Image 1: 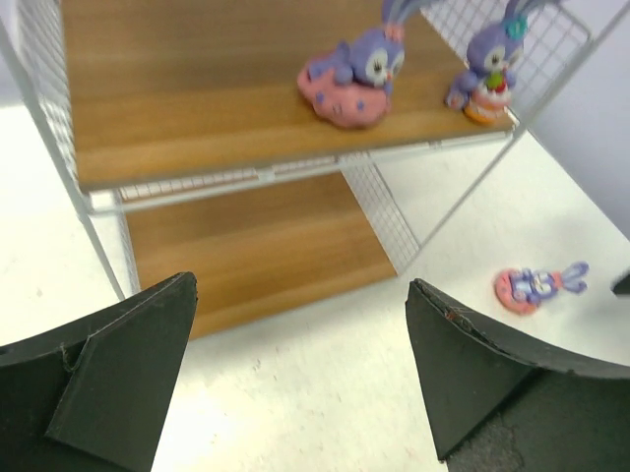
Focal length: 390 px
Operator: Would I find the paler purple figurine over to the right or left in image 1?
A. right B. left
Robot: A.
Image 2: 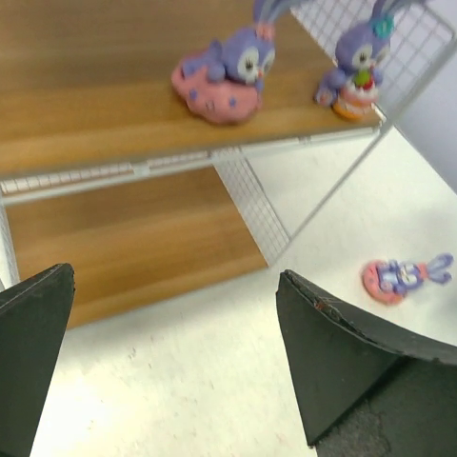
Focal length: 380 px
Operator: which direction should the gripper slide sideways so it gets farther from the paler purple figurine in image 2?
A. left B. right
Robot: A.
